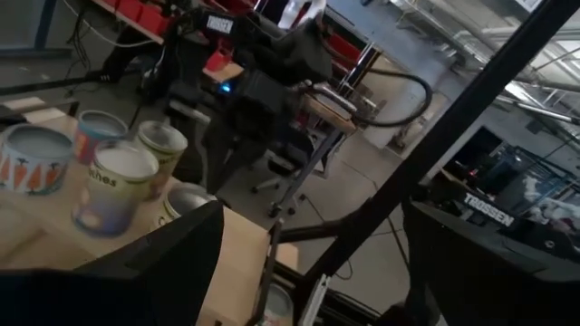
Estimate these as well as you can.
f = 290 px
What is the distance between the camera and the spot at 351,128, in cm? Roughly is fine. 212 centimetres
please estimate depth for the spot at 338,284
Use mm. 2220 millimetres
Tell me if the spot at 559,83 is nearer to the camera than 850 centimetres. yes
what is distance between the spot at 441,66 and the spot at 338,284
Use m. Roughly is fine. 4.16 metres
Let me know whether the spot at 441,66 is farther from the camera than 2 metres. yes
